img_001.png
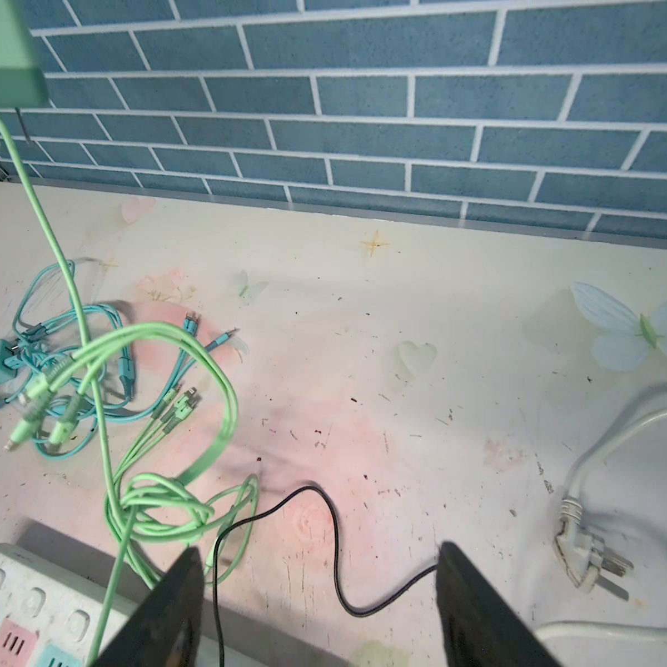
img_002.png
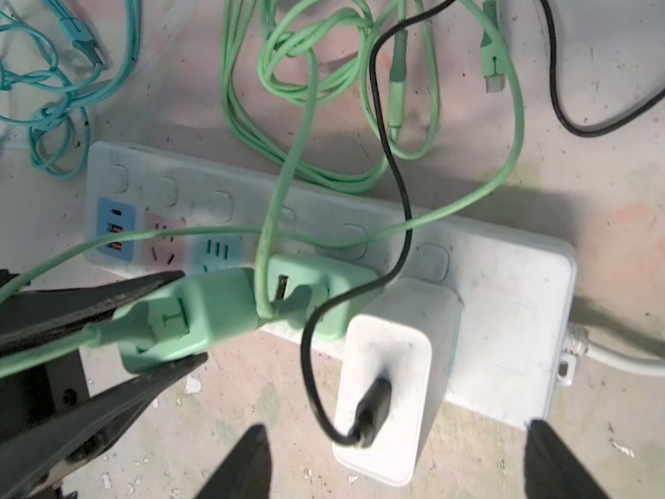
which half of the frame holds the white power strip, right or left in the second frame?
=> right
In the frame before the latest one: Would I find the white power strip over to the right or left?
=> left
